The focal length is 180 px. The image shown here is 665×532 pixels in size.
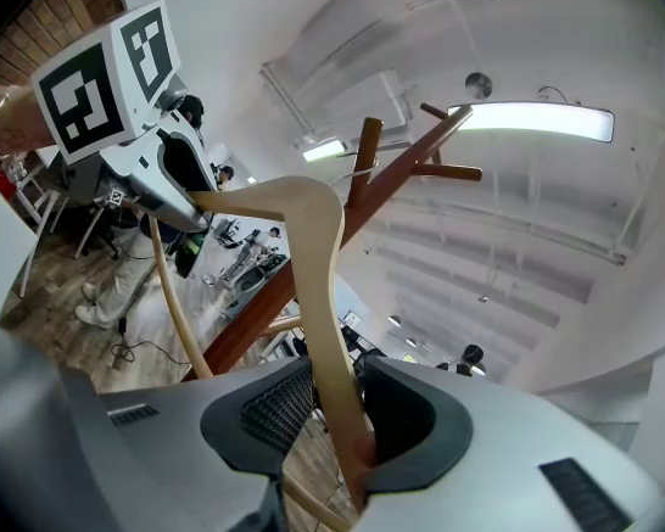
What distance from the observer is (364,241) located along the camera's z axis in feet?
16.516

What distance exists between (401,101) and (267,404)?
6.433 feet

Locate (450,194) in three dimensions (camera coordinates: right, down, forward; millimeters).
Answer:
(1629, -1007, 2177)

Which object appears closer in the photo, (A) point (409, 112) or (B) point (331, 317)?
(B) point (331, 317)

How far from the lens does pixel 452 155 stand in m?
1.734

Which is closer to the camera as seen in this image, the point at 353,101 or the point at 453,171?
the point at 453,171

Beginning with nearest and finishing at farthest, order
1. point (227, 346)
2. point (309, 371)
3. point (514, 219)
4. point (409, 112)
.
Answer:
point (309, 371) < point (227, 346) < point (409, 112) < point (514, 219)

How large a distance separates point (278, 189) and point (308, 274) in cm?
6.8

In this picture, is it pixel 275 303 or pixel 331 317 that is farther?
pixel 275 303

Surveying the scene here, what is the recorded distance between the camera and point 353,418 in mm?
91

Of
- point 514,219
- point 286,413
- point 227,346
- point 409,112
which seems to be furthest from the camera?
point 514,219

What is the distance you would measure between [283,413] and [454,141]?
2.526 m

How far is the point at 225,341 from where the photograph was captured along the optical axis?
0.153m

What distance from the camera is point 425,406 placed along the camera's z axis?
5.5 cm

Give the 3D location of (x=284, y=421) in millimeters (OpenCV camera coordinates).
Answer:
(-25, 77, 74)

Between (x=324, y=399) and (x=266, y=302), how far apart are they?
97mm

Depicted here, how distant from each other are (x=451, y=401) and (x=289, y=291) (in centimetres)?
14.4

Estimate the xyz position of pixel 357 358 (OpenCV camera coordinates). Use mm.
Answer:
(346, 1332, 2465)

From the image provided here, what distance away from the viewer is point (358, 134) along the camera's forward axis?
170.3 centimetres

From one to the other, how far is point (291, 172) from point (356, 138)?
2527mm

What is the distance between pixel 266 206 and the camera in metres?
0.127

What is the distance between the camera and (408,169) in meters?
0.196

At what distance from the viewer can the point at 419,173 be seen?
19.0 centimetres
